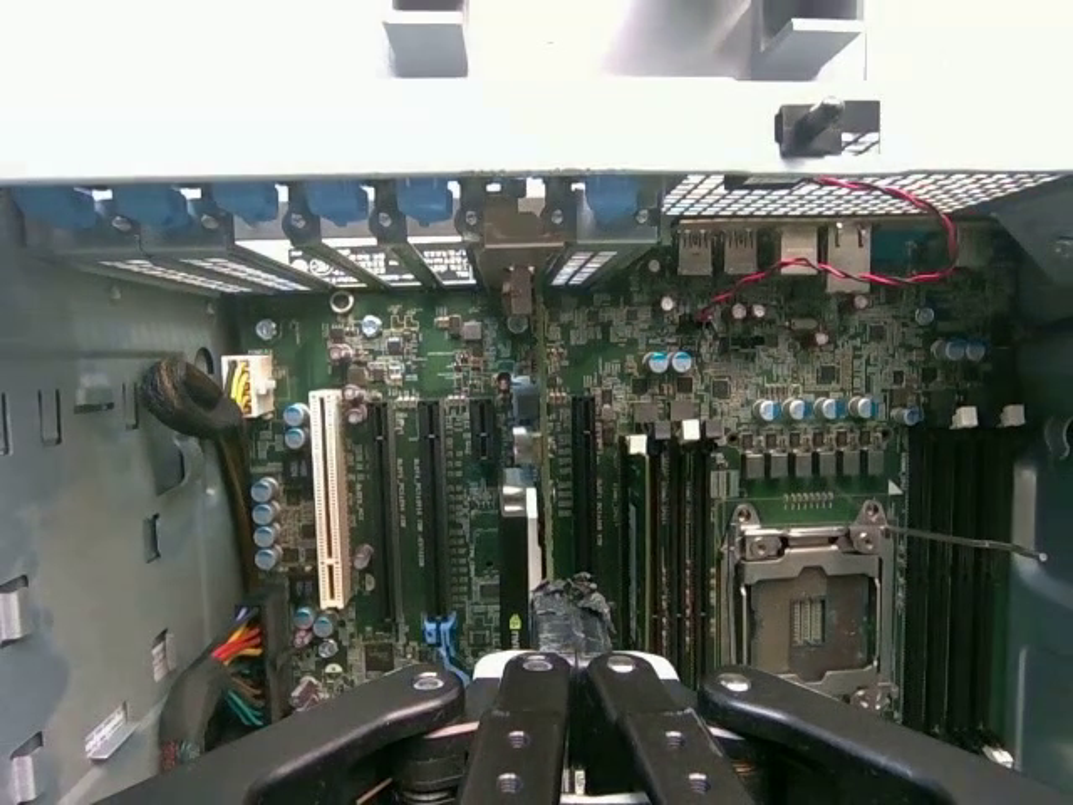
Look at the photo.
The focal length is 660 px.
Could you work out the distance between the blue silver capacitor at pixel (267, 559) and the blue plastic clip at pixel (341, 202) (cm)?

17.0 cm

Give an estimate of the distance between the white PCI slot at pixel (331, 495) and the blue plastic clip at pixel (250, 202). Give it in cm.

13.9 cm

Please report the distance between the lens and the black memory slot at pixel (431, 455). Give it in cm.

26.7 cm

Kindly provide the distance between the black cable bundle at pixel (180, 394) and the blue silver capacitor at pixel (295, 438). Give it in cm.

6.2 cm

